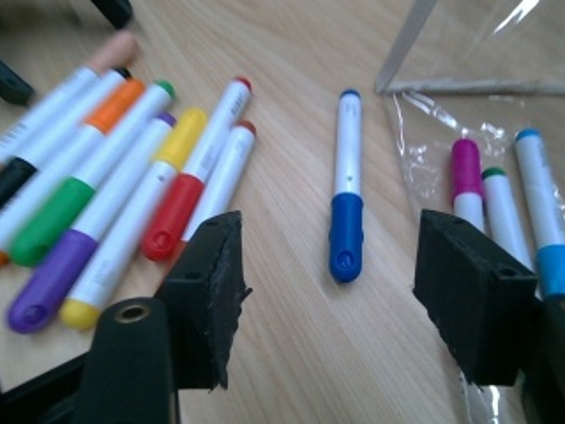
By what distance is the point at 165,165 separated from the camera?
207 mm

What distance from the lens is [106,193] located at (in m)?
0.196

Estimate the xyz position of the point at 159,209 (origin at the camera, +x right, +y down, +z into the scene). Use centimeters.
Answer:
(-6.1, -0.1, 19.3)

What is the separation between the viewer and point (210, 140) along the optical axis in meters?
0.220

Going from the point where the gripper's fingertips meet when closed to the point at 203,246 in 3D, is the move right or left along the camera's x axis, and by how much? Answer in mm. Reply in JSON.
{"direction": "left", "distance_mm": 30}

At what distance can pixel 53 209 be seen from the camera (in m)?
0.188

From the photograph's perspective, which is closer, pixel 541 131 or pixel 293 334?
pixel 293 334

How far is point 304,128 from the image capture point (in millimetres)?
249

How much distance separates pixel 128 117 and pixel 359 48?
183mm

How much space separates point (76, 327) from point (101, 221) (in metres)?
0.050

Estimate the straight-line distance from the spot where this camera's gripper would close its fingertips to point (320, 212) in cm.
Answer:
10.3

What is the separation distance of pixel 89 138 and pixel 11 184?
1.72 inches

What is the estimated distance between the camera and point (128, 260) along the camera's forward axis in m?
0.183

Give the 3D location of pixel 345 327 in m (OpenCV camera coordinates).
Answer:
(0.030, 0.055, 0.180)

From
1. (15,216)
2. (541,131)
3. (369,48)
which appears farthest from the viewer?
(369,48)

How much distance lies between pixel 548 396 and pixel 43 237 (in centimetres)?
19.7

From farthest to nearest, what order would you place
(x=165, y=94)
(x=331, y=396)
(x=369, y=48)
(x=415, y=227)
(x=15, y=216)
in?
1. (x=369, y=48)
2. (x=165, y=94)
3. (x=415, y=227)
4. (x=15, y=216)
5. (x=331, y=396)

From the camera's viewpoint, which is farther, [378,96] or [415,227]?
[378,96]

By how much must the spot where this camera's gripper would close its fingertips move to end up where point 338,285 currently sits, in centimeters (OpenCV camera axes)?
(1.5, 2.8, 8.0)

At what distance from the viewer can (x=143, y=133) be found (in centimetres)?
22.0

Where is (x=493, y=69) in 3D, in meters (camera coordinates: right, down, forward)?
(0.164, -0.110, 0.290)

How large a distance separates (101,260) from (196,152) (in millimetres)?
75

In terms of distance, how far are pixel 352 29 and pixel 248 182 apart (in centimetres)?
18.0

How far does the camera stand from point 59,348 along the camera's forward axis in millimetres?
168

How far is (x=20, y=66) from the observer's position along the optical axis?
0.870ft

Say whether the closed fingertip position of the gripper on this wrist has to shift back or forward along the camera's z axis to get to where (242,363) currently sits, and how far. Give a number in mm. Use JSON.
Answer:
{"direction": "forward", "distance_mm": 57}

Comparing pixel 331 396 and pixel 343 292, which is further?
pixel 343 292
